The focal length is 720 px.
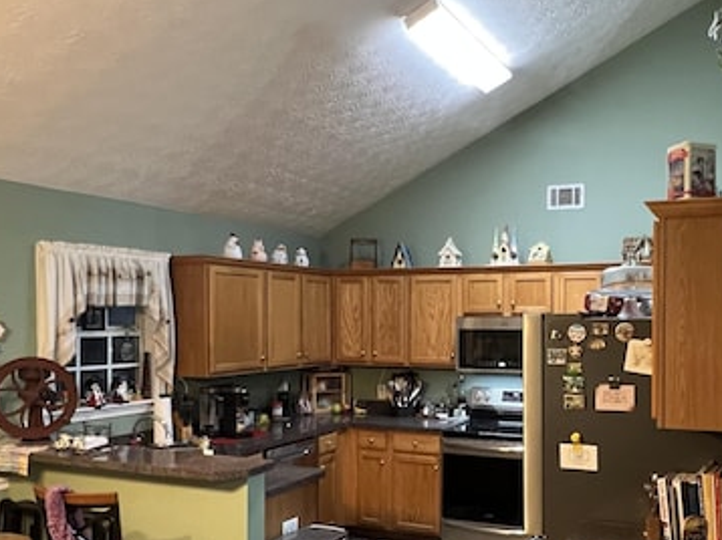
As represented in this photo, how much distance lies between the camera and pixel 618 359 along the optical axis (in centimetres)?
275

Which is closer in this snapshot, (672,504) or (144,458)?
(672,504)

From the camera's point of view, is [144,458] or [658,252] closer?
[658,252]

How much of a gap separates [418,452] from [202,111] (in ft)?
9.27

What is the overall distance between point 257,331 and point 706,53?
13.0 ft

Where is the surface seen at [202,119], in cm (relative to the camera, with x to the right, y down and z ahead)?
(-85, -82, 426)

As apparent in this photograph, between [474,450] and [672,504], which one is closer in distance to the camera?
[672,504]

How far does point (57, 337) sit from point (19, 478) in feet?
2.55

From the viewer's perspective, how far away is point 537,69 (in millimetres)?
5262

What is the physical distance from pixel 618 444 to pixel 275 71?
2.63 m

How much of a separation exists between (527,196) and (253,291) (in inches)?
91.8

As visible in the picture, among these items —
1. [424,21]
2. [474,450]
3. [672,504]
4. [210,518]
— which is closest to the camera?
[672,504]

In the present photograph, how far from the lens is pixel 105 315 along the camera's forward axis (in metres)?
4.80

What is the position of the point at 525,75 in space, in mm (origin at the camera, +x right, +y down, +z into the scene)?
(1203, -1403, 5285)

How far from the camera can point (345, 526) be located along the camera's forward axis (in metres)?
5.61

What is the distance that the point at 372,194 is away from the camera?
20.8 feet

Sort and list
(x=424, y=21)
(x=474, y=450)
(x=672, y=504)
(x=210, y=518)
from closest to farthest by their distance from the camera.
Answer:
(x=672, y=504) → (x=210, y=518) → (x=424, y=21) → (x=474, y=450)

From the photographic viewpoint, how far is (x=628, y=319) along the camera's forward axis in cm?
274

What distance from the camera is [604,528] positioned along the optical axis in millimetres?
2642

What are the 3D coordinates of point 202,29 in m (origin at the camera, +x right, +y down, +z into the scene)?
(-0.69, -1.06, 3.48)

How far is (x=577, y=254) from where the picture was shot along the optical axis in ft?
18.6

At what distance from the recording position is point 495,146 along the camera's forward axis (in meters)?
6.06

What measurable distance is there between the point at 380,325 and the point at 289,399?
100cm
